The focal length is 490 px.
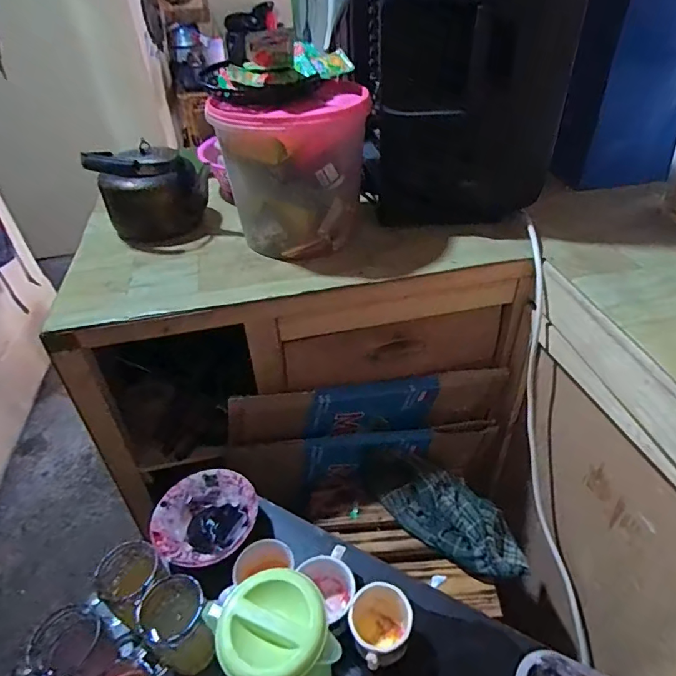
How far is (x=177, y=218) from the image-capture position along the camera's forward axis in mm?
954

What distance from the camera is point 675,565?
25.75 inches

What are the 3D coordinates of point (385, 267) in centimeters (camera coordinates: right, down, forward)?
(8.7, -12.9, 89.2)

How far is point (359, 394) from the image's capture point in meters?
0.91

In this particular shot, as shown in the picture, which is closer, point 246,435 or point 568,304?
point 568,304

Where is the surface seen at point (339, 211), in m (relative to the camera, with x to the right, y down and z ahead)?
(0.003, -0.214, 0.826)

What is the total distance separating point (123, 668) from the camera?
56.4 cm

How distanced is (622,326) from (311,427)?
0.54m

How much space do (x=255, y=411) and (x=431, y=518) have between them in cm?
37.3

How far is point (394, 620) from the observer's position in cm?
67.8

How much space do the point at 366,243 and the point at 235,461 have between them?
0.46 metres

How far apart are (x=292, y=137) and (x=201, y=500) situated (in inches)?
23.23

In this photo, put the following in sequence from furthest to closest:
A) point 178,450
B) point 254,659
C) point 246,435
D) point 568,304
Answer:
point 178,450 → point 246,435 → point 568,304 → point 254,659

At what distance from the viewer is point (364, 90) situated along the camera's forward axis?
2.658ft

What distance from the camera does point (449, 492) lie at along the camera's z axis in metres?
0.93

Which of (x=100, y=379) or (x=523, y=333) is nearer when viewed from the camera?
(x=100, y=379)

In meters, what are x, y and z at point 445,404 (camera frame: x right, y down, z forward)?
(0.204, 0.125, 0.927)

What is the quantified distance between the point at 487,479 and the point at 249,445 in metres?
0.52

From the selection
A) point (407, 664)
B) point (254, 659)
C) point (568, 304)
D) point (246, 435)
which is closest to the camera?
point (254, 659)

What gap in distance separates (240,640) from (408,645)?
26.7cm

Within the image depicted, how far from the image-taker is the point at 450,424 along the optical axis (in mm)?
946

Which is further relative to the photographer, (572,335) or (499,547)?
(499,547)

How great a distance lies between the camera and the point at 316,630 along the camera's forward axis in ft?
1.62
